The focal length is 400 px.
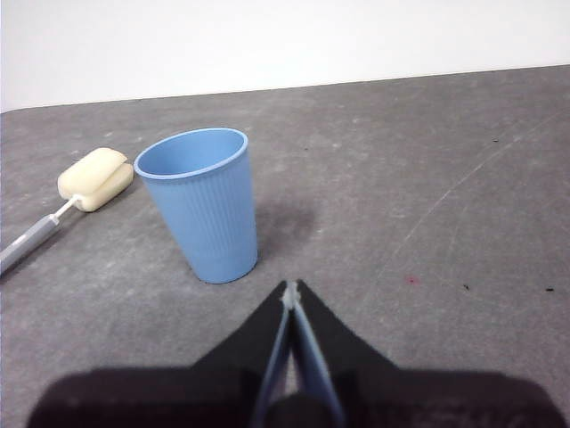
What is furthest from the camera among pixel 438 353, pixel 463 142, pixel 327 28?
pixel 327 28

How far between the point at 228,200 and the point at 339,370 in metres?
0.215

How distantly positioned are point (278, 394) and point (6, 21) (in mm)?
995

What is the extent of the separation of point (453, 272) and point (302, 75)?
0.539 m

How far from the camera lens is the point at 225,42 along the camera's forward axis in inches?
28.87

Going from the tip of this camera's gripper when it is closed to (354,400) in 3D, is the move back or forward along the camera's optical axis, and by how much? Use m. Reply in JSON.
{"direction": "back", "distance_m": 0.073}

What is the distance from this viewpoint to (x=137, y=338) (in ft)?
0.948

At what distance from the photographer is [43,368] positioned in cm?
27.8

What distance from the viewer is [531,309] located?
0.259 m

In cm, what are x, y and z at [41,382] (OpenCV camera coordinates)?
(-16.8, 11.3, 26.9)

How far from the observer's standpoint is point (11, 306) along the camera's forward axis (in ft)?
1.113

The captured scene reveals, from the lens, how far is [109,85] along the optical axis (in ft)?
2.743

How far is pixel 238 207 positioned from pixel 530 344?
20.5 cm

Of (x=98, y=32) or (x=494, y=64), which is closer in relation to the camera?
(x=494, y=64)

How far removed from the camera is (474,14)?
24.35 inches

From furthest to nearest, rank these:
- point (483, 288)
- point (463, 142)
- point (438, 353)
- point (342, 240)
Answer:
point (463, 142), point (342, 240), point (483, 288), point (438, 353)

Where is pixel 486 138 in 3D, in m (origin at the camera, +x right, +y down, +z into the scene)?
(0.222, -0.085, 0.461)

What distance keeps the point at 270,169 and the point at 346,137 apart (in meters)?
0.117

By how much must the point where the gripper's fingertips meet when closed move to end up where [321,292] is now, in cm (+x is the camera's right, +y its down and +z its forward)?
(2.2, 3.3, 16.7)

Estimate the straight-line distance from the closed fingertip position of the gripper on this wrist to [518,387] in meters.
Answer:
0.084

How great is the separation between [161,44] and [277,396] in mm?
792

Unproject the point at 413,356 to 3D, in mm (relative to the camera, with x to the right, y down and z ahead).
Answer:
(74, 87, 244)

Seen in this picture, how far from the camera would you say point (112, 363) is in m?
0.273

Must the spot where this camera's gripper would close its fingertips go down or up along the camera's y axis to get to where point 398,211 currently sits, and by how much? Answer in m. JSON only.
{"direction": "up", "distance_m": 0.027}

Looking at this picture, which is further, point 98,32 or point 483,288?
point 98,32

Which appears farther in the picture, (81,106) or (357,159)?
(81,106)

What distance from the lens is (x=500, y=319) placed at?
25.6 cm
